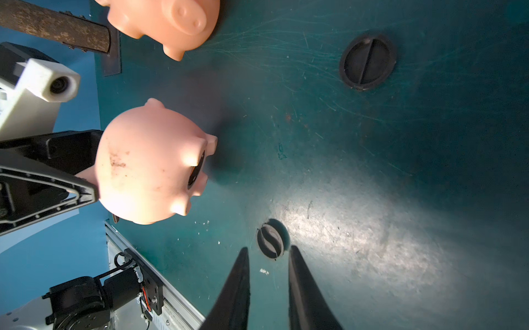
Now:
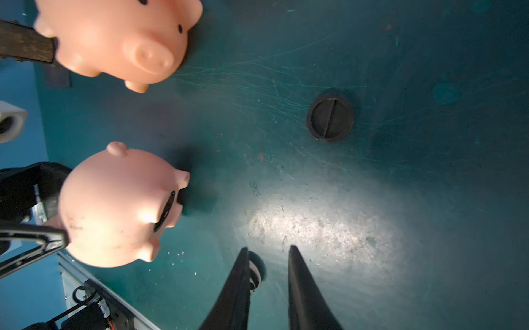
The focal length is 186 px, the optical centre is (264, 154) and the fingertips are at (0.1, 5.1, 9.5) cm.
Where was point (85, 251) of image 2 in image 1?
[124, 191]
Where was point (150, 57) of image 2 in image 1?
[185, 15]
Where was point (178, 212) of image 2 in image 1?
[204, 181]
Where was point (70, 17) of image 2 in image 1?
out of view
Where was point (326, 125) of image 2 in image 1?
[362, 71]
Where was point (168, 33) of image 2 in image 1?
out of view
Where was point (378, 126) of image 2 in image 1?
[426, 65]
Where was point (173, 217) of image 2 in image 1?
[200, 186]
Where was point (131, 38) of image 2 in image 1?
out of view
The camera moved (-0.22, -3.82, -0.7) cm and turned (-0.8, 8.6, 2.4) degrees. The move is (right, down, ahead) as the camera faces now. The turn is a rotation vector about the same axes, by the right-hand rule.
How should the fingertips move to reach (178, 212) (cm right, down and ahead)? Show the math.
In image 1: (204, 181)
Lens distortion: small
Corrected for the turn = (204, 181) rotated by (0.8, -8.6, -2.4) degrees = (173, 183)
Disparity in y = 183 - 212 = -29 px
Pixels from centre = 183 - 154 = 29 px
Depth = (focal length * move down - pixels from centre * move ahead) / disparity = (186 * (-3.82) - 29 * (-0.7)) / (-29) = (-710.52 - (-20.3)) / (-29) = -690.22 / (-29) = 23.8 cm
Right of the camera ~ -11.0 cm
Down from the camera ~ 6.9 cm
From the fingertips = (right, down, depth) - fingertips = (-11.0, 6.9, 23.8) - (0.1, 5.1, 9.5) = (-11.1, 1.8, 14.3) cm
Would closing now pinch that exact spot? no
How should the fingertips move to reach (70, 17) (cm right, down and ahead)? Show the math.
In image 1: out of view, so can't triangulate
Depth by eye ~ 14.4 cm
Right of the camera ~ -15.1 cm
Down from the camera ~ -9.9 cm
From the fingertips = (right, down, depth) - fingertips = (-15.1, -9.9, 14.4) - (0.1, 5.1, 9.5) = (-15.2, -15.0, 4.9) cm
Would closing now pinch that exact spot? no
